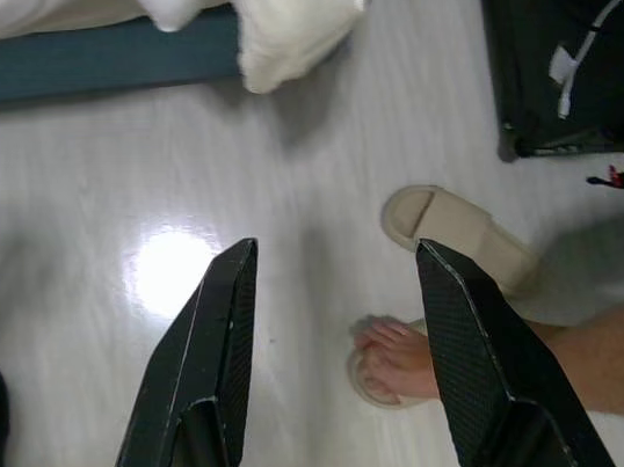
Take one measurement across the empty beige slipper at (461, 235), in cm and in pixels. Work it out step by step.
True span ≈ 26.4 cm
Edges: (386, 201), (533, 268)
Span in the image = sqrt((533 - 386)^2 + (268 - 201)^2) = 162 px
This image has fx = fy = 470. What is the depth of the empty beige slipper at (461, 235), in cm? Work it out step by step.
Depth = focal length * true span / span in the image = 470 * 26.4 / 162 = 76.6 cm
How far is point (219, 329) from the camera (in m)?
0.077
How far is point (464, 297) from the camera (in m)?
0.086
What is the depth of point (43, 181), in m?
0.688
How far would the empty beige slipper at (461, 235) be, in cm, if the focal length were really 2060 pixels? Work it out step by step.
Depth = focal length * true span / span in the image = 2060 * 26.4 / 162 = 335.7 cm
